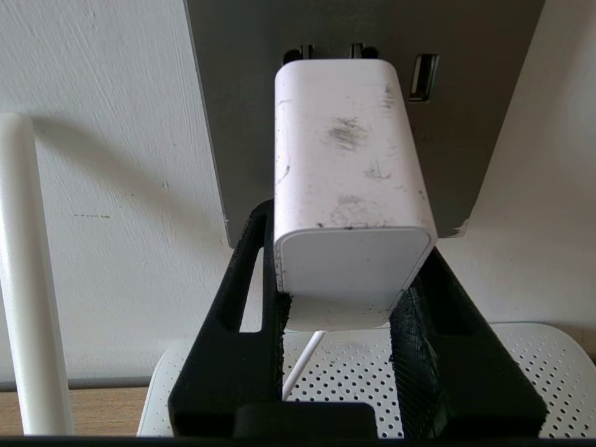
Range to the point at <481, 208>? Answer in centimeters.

The depth is 15.4 cm.

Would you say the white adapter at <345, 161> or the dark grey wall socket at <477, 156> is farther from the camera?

It's the dark grey wall socket.

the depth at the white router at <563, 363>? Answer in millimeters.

About 189 mm.

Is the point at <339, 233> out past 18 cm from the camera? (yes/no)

no

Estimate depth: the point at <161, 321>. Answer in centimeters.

19.4 cm or so.

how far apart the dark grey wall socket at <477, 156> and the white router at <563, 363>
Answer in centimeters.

They're about 12.8 cm apart.

